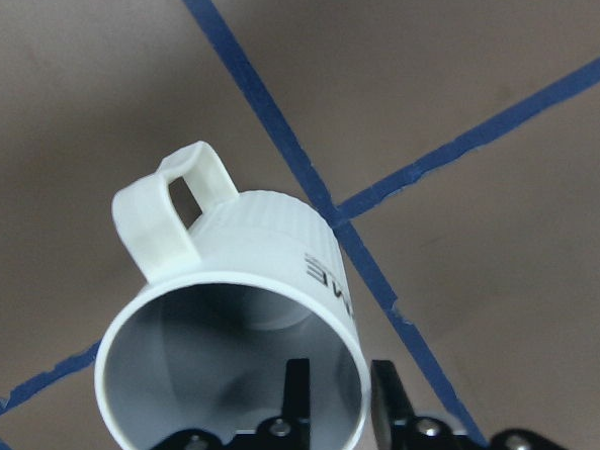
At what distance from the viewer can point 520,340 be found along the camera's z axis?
0.842ft

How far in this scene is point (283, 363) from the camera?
0.220 m

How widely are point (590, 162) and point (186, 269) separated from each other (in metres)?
0.198

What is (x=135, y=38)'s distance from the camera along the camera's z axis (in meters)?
0.205

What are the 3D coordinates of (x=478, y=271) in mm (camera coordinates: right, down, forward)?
(93, 24, 243)

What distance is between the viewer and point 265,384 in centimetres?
21.0

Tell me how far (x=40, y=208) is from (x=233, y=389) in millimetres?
129

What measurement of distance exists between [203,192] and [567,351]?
8.49 inches

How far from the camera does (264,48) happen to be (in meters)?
0.207

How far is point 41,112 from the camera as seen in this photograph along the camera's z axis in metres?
0.215

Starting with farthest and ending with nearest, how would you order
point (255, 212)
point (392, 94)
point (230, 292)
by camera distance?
point (230, 292)
point (392, 94)
point (255, 212)

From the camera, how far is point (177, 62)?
209 millimetres

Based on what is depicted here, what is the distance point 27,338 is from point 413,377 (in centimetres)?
21.3

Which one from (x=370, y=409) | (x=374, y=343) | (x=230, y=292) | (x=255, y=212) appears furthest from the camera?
(x=374, y=343)

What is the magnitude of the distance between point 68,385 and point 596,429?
0.310 metres

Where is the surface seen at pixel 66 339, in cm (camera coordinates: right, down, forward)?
(-12.7, 6.2, 25.5)

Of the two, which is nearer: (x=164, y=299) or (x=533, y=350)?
(x=164, y=299)

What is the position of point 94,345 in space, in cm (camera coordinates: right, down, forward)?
(-11.2, 6.6, 25.6)

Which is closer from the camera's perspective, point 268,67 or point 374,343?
point 268,67

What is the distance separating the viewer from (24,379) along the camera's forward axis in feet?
0.863

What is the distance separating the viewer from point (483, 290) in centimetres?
24.7

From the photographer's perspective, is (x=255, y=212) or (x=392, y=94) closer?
(x=255, y=212)

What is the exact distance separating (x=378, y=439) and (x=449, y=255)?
12.2 cm
